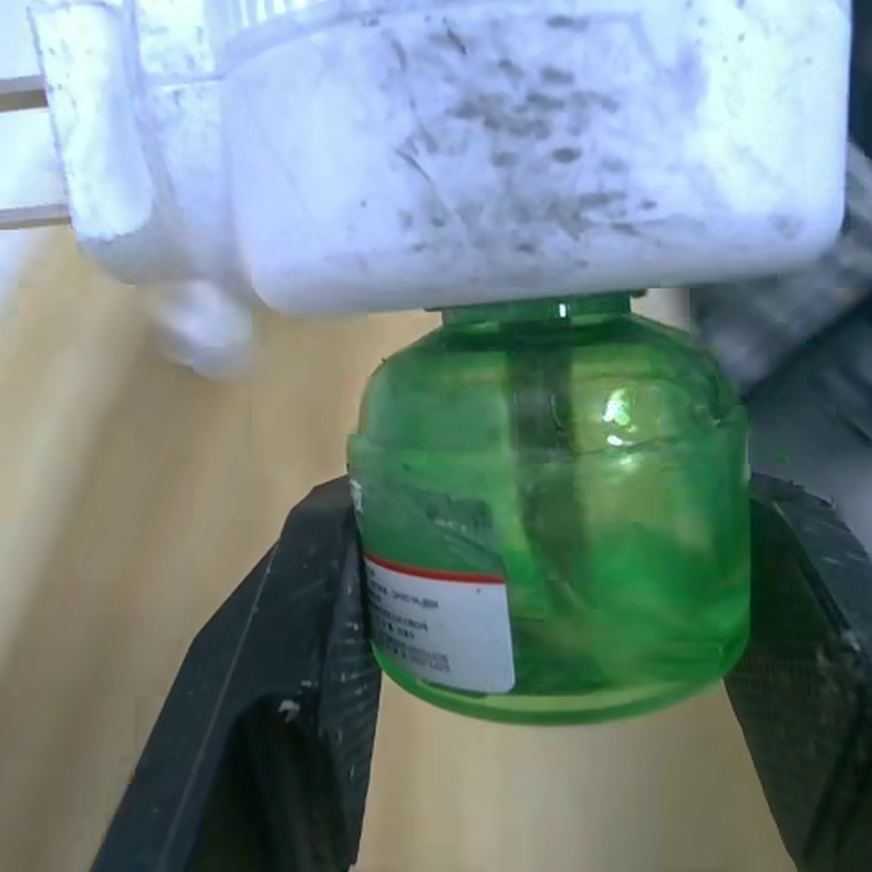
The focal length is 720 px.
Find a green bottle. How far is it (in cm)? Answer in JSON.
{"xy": [550, 509], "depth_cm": 6.2}
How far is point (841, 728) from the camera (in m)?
0.060
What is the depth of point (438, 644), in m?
0.068
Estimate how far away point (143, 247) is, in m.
0.069
